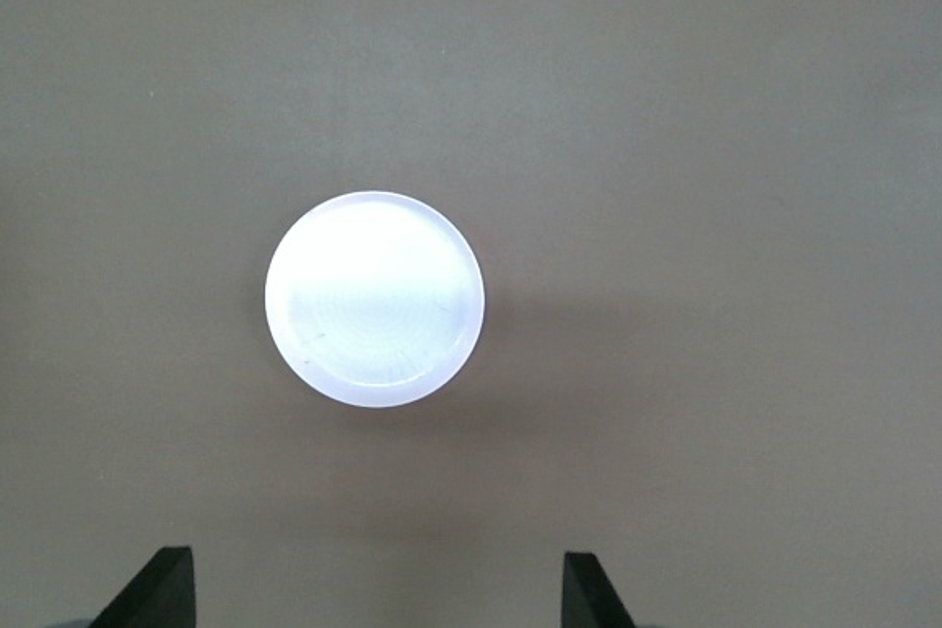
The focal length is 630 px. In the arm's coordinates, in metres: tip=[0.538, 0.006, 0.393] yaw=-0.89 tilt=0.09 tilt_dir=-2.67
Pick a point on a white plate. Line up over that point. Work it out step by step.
White plate: pixel (373, 282)
Where the gripper would land: (416, 316)
Error right in the image ≈ -0.037 m
Error up in the image ≈ 0.030 m
Image right, in the arm's axes = (cos(yaw), sin(yaw)) = (cos(-0.89), sin(-0.89)) = (0.629, -0.777)
Image up, in the arm's axes = (-sin(yaw), cos(yaw)) = (0.777, 0.629)
Move = error right × image right + error up × image up = -0.037 × (0.629, -0.777) + 0.030 × (0.777, 0.629) = (0.000, 0.048) m
New position = tip + move = (0.538, 0.006) + (0.000, 0.048) = (0.538, 0.054) m
Distance to move = √(0.000² + 0.048²) = 0.048 m
Lined up to begin with (within 0.02 m)? 0.048 ≥ 0.02, so no
